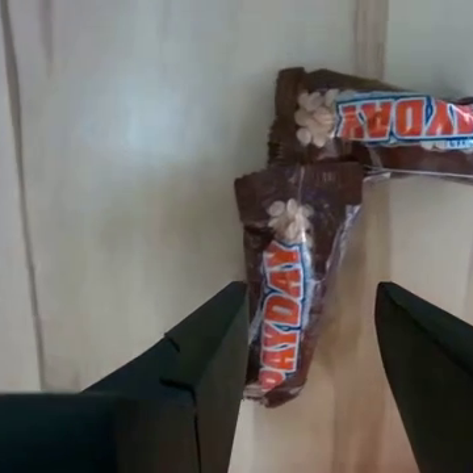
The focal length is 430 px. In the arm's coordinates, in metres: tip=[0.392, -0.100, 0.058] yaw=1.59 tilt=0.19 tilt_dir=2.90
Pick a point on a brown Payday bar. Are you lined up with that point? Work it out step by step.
Brown Payday bar: at (298, 201)
Going straight down, the gripper lands at: (312, 276)
Gap right in the picture ≈ -0.004 m
Gap up in the picture ≈ 0.023 m
Picture right, in the arm's axes = (cos(yaw), sin(yaw)) = (cos(1.59), sin(1.59)) = (-0.019, 1.000)
Picture up, in the arm's axes = (-sin(yaw), cos(yaw)) = (-1.000, -0.019)
Move = gap right * picture right + gap up * picture up = -0.004 * (-0.019, 1.000) + 0.023 * (-1.000, -0.019) = (-0.023, -0.004) m
Goal = tip + move = (0.392, -0.100) + (-0.023, -0.004) = (0.369, -0.104) m
Distance to move = sqrt((-0.023)^2 + (-0.004)^2) = 0.023 m
Lined up (within 0.02 m)? 0.023 >= 0.02, so no
